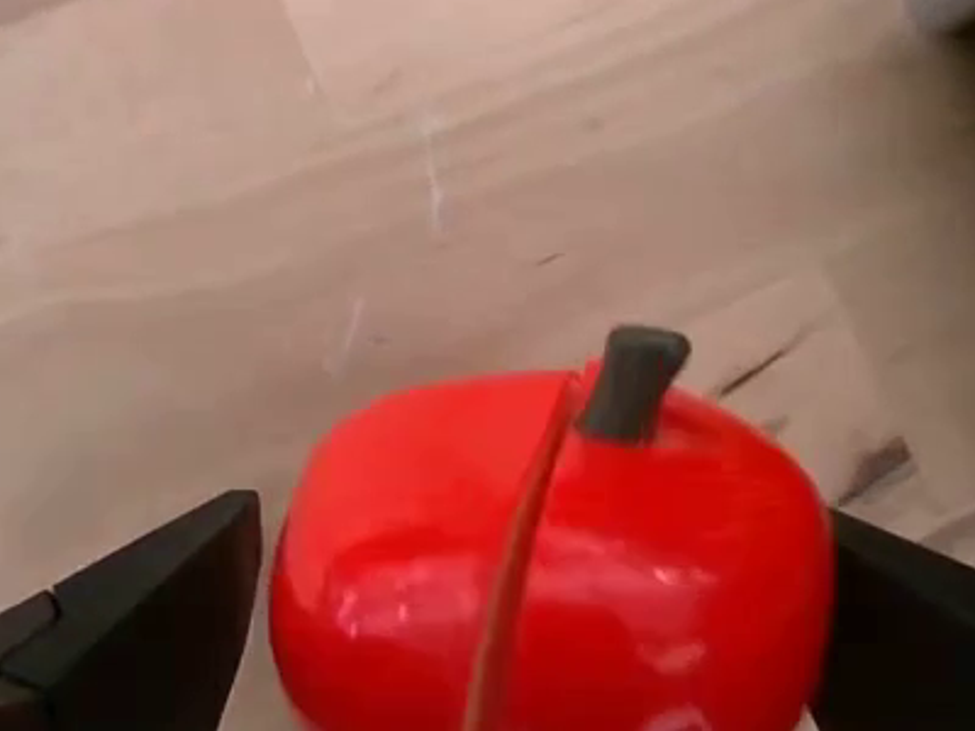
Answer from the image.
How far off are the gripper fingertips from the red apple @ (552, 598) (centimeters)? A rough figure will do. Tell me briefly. Distance from the fingertips to the red apple @ (552, 598): 4 centimetres.
